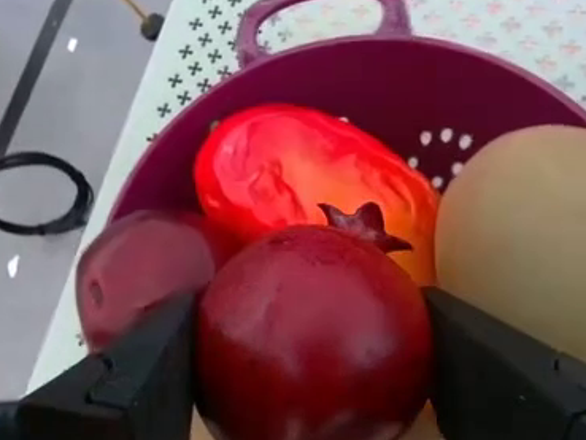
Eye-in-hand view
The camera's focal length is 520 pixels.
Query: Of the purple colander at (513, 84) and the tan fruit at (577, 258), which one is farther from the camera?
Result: the purple colander
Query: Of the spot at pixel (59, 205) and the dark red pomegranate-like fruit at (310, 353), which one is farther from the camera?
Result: the spot at pixel (59, 205)
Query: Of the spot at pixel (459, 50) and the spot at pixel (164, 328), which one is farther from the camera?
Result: the spot at pixel (459, 50)
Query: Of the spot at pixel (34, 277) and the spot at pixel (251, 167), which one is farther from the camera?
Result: the spot at pixel (34, 277)
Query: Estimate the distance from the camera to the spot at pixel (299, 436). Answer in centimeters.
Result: about 8 cm
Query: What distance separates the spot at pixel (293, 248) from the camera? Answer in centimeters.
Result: about 9 cm
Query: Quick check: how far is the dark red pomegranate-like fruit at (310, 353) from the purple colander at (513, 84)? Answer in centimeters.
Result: about 9 cm
